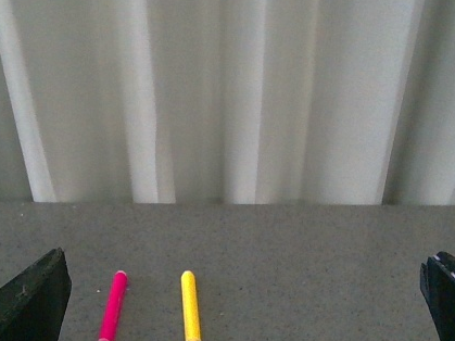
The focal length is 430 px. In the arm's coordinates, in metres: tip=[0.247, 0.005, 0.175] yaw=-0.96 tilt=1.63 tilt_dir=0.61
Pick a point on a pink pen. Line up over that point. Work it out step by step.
Pink pen: pixel (108, 335)
Spot straight below the gripper: below the image
Error right in the image: about -0.111 m
Error up in the image: about 0.224 m
Image right, in the arm's axes = (cos(yaw), sin(yaw)) = (cos(-0.96), sin(-0.96)) = (0.574, -0.819)
Image up, in the arm's axes = (-sin(yaw), cos(yaw)) = (0.819, 0.574)
Move = error right * image right + error up * image up = -0.111 * (0.574, -0.819) + 0.224 * (0.819, 0.574) = (0.120, 0.219) m
Goal = tip + move = (0.247, 0.005) + (0.120, 0.219) = (0.367, 0.224) m
Length of the move = sqrt(0.120^2 + 0.219^2) = 0.250 m
Lined up before the move (within 0.02 m)? 0.250 >= 0.02, so no
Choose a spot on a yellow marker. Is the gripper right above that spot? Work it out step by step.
Yellow marker: pixel (192, 327)
Spot straight below the gripper: below the image
Error right in the image: about -0.027 m
Error up in the image: about 0.231 m
Image right, in the arm's axes = (cos(yaw), sin(yaw)) = (cos(-0.96), sin(-0.96)) = (0.574, -0.819)
Image up, in the arm's axes = (-sin(yaw), cos(yaw)) = (0.819, 0.574)
Move = error right * image right + error up * image up = -0.027 * (0.574, -0.819) + 0.231 * (0.819, 0.574) = (0.174, 0.155) m
Goal = tip + move = (0.247, 0.005) + (0.174, 0.155) = (0.421, 0.160) m
Length of the move = sqrt(0.174^2 + 0.155^2) = 0.233 m
Lined up (within 0.02 m)? 0.233 >= 0.02, so no
